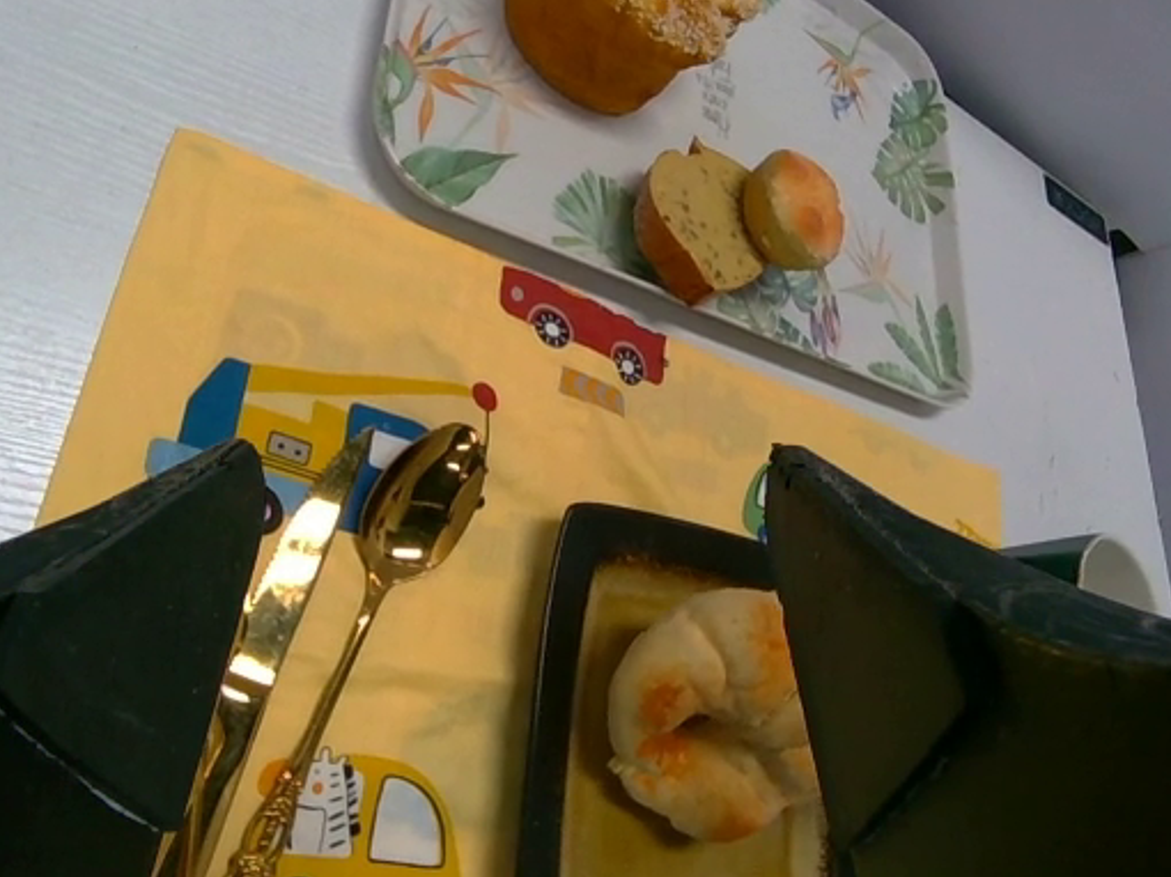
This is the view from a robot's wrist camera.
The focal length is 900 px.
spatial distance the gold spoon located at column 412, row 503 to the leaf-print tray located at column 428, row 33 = 9.2 in
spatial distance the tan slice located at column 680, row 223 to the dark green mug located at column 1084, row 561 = 10.4 in
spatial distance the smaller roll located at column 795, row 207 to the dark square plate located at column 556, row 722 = 10.8 in
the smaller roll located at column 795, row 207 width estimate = 2.2 in
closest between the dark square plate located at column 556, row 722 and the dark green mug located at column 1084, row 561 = the dark square plate
